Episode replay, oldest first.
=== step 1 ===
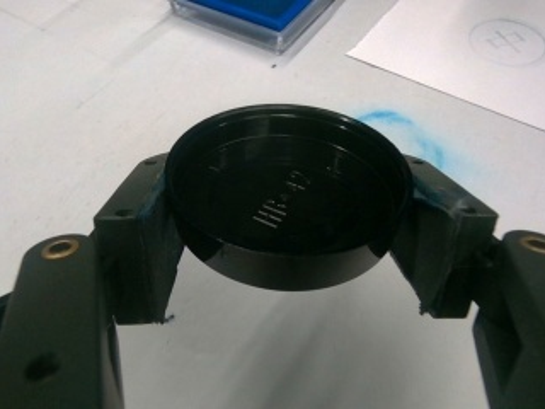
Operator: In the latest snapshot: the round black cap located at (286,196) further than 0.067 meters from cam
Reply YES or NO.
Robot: YES.
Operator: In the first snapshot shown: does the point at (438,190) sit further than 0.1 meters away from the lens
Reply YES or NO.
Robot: NO.
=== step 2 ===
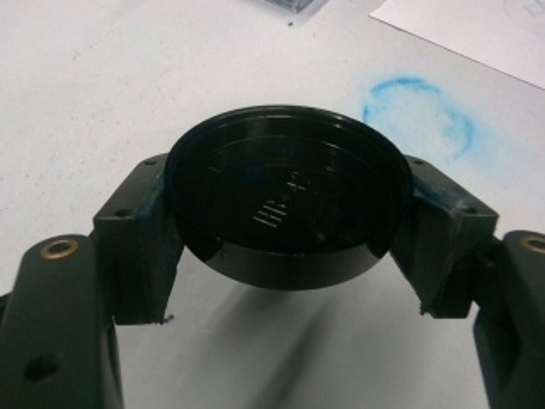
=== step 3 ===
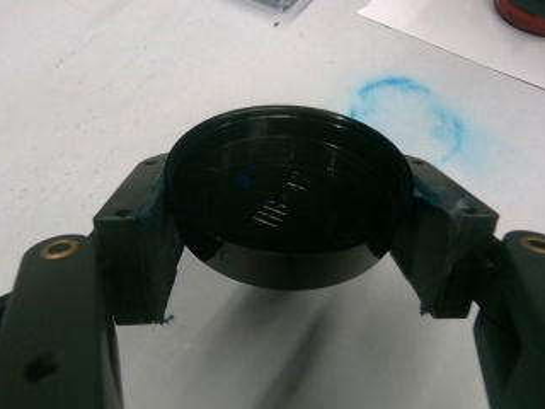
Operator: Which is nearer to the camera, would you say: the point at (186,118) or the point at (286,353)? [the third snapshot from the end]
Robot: point at (286,353)
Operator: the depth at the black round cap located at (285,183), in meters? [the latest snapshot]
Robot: 0.102
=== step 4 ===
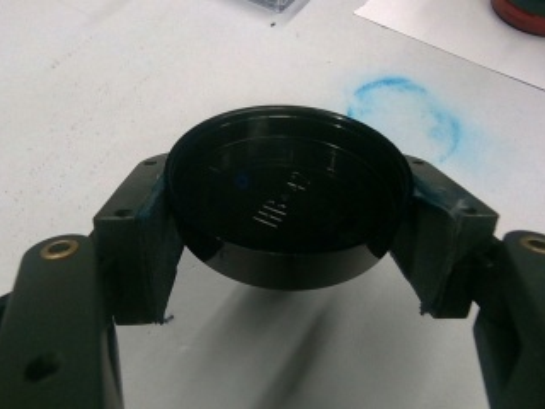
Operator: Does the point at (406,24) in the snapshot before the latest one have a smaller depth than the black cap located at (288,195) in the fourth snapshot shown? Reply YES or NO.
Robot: NO.
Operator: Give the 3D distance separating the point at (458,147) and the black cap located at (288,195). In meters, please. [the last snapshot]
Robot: 0.087
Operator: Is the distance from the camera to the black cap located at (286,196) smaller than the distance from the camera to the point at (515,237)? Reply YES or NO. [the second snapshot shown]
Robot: NO.
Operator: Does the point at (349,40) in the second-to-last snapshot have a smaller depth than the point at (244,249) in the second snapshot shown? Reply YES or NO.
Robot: NO.
